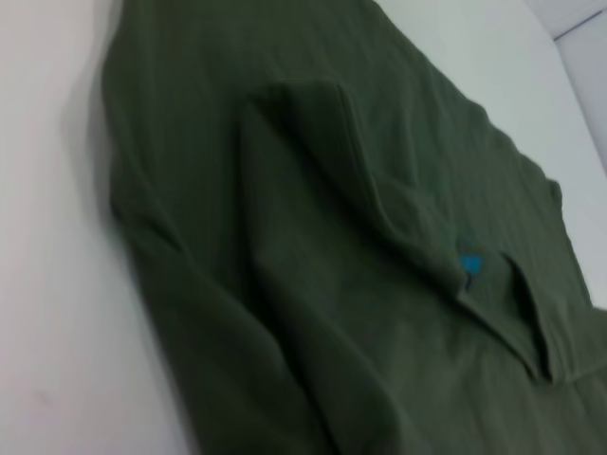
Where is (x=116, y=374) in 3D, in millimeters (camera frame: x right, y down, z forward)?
(-53, 42, 170)

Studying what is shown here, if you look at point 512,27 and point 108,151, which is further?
point 512,27

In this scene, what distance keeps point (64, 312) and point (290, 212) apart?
4.45 inches

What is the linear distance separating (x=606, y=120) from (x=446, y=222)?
75.6 centimetres

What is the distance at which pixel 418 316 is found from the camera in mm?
303

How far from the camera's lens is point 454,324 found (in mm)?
330

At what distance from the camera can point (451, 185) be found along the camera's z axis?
414 mm

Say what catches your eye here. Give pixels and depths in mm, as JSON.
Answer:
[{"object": "shirt", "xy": [332, 285], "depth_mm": 259}]

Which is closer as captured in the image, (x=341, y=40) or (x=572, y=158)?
(x=341, y=40)

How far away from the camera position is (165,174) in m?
0.213

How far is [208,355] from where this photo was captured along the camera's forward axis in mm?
193

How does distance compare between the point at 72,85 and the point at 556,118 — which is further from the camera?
the point at 556,118

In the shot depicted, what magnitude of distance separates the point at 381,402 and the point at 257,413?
0.045 metres

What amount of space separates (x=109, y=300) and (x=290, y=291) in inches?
2.75

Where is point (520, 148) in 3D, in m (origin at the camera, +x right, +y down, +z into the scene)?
(0.233, -0.088, 0.610)

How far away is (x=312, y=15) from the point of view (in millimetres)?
360

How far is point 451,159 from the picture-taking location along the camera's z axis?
433 millimetres

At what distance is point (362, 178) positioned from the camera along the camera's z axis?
26.7cm
